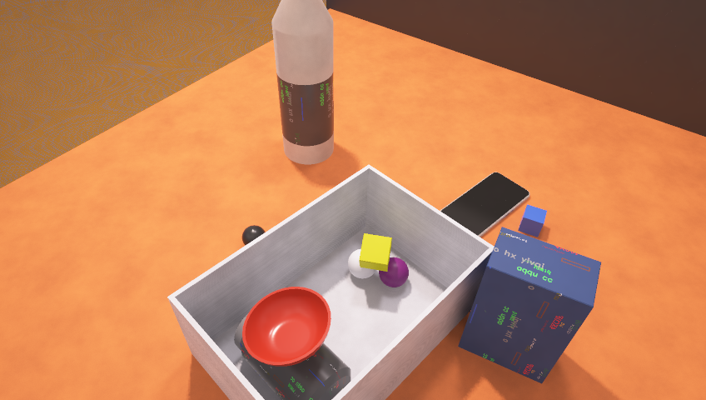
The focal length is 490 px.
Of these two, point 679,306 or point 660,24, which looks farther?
point 660,24

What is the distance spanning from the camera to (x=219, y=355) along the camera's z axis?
45.5 centimetres

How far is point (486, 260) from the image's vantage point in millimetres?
555

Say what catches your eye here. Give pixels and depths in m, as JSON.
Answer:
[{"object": "ball", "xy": [395, 273], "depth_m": 0.628}, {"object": "block", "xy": [375, 252], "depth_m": 0.604}, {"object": "phone", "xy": [486, 203], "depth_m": 0.764}, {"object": "bowl", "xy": [286, 326], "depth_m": 0.522}]

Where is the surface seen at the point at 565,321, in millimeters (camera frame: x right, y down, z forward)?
(210, 120, 482)

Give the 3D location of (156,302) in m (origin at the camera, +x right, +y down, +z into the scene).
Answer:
(-0.254, 0.133, 0.632)

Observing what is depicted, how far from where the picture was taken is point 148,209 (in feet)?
2.46

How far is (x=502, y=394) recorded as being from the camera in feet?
1.83

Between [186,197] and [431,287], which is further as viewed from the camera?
[186,197]

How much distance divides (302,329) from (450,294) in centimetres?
16.1

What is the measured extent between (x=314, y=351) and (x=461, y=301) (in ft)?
0.64

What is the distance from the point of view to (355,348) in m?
0.59

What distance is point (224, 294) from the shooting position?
0.56m

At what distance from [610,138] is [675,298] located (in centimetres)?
35.3

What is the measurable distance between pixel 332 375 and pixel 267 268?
163 millimetres

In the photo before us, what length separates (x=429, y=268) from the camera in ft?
2.18

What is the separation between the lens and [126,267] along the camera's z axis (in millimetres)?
670

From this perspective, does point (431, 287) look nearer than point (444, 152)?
Yes
